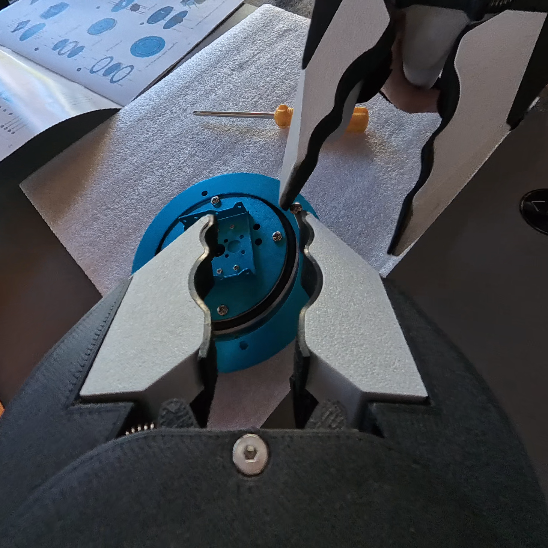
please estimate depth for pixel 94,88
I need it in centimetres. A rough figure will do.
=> It's 28 cm away.
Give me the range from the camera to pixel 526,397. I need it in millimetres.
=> 159 mm.
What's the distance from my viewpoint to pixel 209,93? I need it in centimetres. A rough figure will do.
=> Roughly 26 cm.
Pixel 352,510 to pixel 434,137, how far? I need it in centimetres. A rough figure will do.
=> Around 13 cm.
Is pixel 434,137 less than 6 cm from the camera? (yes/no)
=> No
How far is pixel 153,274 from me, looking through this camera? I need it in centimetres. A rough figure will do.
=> Pixel 153,274 sits about 9 cm away.
